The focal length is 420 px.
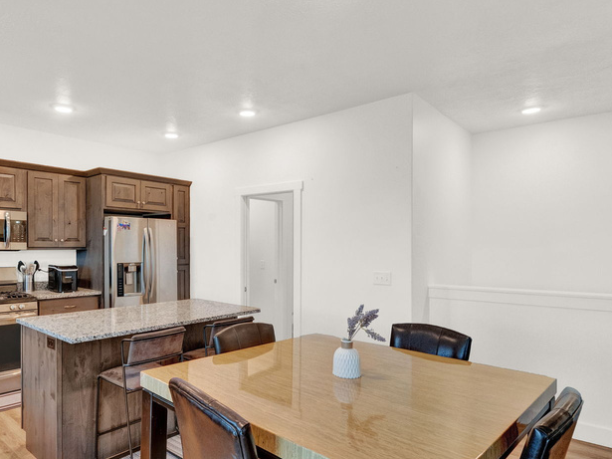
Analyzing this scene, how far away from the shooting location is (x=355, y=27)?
2552mm

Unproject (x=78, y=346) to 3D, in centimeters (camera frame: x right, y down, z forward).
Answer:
(-139, 72, 236)

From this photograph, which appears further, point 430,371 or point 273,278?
point 273,278

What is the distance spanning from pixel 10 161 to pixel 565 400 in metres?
4.56

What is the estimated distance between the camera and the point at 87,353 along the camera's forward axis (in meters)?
2.41

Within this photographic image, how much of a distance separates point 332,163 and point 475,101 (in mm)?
1279

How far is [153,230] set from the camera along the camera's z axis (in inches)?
182

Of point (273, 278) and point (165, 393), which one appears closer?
point (165, 393)

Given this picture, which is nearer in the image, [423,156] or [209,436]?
[209,436]

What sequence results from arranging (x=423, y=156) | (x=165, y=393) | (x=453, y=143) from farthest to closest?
(x=453, y=143), (x=423, y=156), (x=165, y=393)

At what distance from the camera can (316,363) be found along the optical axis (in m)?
1.83

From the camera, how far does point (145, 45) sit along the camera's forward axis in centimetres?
261

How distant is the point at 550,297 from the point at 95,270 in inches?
168

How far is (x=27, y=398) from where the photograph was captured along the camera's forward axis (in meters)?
2.52

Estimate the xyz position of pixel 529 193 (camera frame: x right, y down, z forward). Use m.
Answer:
(2.18, -0.34, 4.61)

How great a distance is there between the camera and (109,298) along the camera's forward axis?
13.7 ft

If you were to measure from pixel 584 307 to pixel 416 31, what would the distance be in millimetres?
2400

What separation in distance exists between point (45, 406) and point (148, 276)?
2.24m

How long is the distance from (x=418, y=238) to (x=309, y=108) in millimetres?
1489

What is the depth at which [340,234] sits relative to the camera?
12.8ft

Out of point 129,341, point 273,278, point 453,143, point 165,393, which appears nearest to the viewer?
point 165,393

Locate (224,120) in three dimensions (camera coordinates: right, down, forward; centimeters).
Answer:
(-85, -108, 422)

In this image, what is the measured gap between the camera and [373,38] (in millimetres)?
2697
